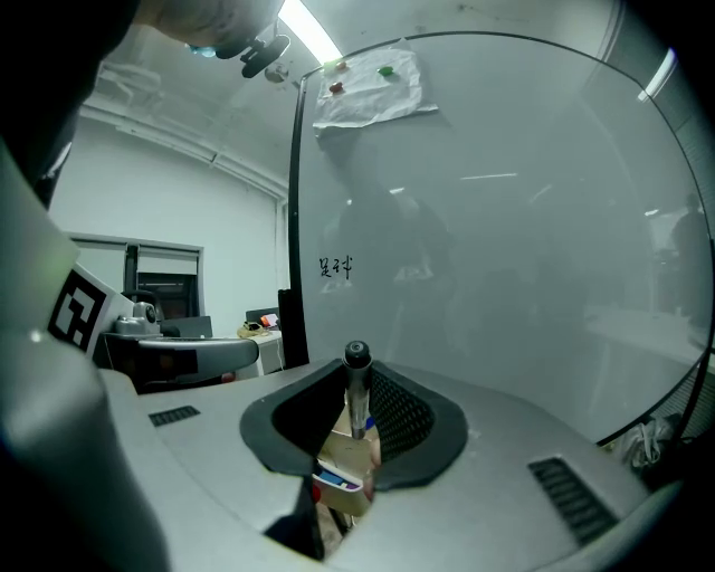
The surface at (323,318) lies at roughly 22.3 cm from the camera.
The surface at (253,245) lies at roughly 214.2 cm from the camera.
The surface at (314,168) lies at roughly 23.1 cm from the camera.
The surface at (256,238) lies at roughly 219.0 cm from the camera.
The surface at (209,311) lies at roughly 155.8 cm from the camera.
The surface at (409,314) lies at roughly 18.2 cm from the camera.
